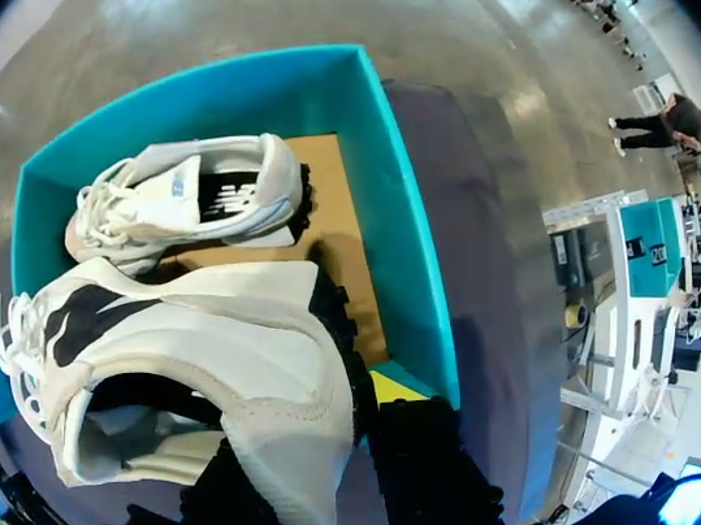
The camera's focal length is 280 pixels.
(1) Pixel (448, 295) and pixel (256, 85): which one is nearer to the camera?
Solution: Pixel (256, 85).
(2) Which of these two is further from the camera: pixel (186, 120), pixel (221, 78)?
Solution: Looks like pixel (186, 120).
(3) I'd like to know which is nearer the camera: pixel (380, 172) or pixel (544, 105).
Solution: Looks like pixel (380, 172).
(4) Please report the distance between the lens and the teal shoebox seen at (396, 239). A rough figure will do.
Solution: It's 0.21 m away.
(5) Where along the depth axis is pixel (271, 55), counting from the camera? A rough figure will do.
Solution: Its depth is about 0.16 m.
